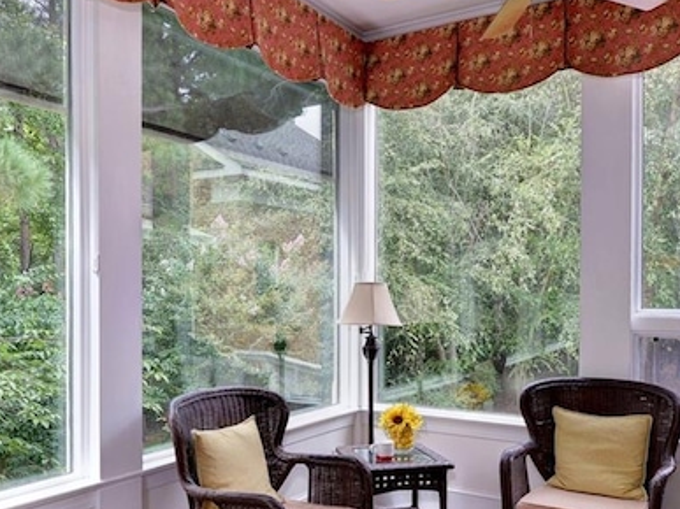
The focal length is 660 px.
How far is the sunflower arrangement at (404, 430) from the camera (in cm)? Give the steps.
Edges: (401, 402), (401, 451)
Real size ≈ 26.4 cm
Size in pixels = 451 - 402 = 49 px
Distance = focal length * real size / size in pixels = 660 * 26.4 / 49 = 355.6 cm
